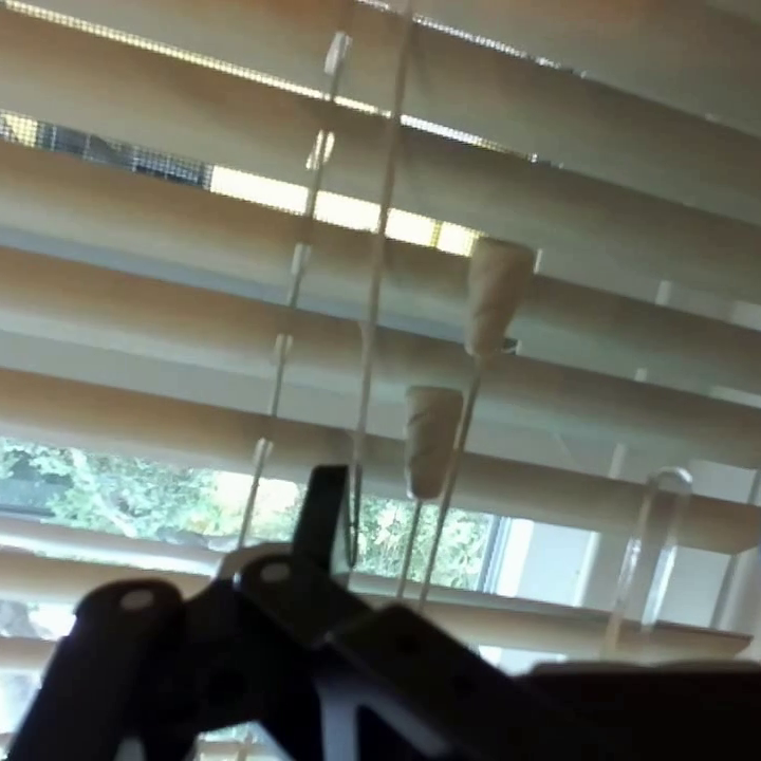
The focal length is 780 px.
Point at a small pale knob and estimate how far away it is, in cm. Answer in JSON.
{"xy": [433, 403], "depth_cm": 17.5}
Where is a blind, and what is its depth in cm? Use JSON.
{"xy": [607, 130], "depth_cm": 16.7}
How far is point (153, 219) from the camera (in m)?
0.15
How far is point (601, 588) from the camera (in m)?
0.20
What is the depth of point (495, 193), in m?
0.17
